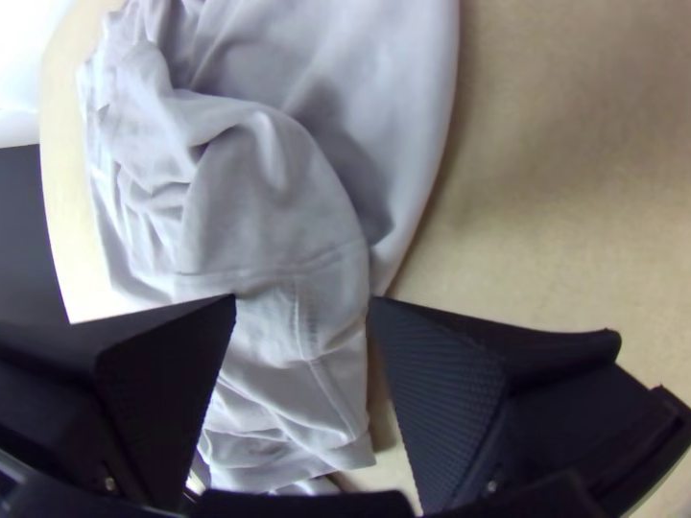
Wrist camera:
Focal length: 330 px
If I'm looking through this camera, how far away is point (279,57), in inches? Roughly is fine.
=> I'd estimate 5 inches.
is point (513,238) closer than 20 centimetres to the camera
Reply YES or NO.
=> YES
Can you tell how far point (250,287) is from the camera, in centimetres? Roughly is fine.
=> Maybe 12 centimetres.
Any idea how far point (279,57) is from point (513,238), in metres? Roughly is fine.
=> That's roughly 0.14 metres.
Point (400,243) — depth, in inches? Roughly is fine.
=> Around 5 inches.
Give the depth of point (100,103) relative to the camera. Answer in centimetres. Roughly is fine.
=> 22 centimetres or so.
